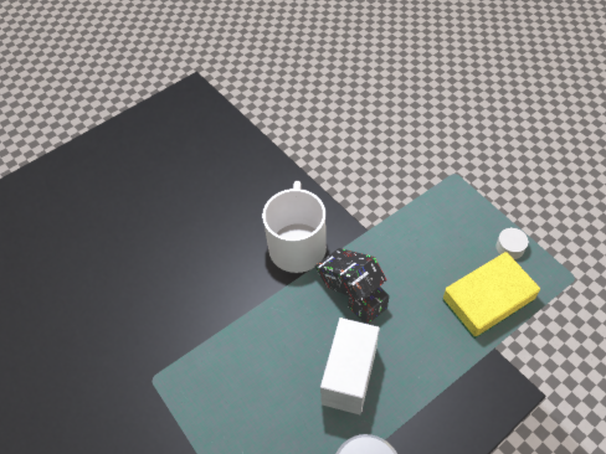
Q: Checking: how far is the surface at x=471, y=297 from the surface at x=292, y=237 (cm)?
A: 27.9
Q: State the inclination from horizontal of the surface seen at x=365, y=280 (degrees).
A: 48
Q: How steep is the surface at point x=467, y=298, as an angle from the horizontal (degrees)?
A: 0
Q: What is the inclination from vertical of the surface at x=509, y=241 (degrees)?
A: 89
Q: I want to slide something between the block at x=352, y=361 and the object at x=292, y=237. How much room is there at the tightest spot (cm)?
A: 11.7
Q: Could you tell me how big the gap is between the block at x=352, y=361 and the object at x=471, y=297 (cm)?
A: 12.0
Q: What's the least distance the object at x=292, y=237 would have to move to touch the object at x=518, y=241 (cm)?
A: 25.6
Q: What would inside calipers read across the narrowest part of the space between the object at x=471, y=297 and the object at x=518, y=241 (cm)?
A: 1.2
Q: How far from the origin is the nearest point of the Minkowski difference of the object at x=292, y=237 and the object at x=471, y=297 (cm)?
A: 18.4
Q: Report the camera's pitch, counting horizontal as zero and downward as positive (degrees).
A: 56
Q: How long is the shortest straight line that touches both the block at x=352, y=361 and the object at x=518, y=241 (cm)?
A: 24.1
